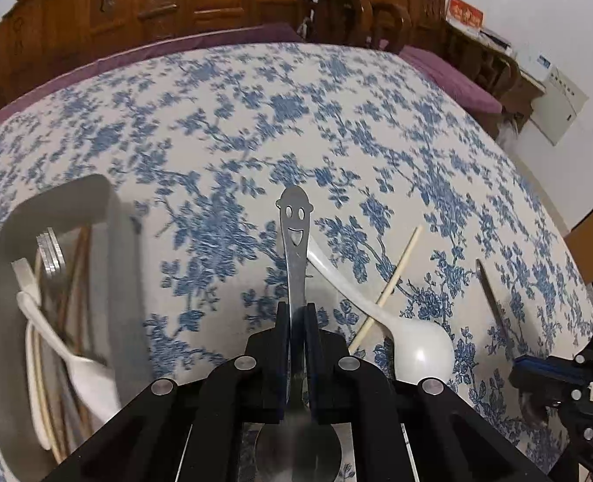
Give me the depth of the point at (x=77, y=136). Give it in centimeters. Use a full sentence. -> The point at (x=77, y=136) sits 24.9 cm from the camera.
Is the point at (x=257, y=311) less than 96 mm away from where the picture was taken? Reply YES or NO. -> NO
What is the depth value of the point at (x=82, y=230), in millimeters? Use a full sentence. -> From the viewpoint of this photo, the point at (x=82, y=230) is 179 mm away.
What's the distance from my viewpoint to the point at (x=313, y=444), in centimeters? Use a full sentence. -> The range from the camera to the point at (x=313, y=444) is 9.6 cm.
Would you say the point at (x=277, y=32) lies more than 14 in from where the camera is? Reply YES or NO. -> YES
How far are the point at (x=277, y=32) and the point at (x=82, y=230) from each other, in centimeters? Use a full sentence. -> Measured point to point, the point at (x=277, y=32) and the point at (x=82, y=230) are 99.8 cm apart.
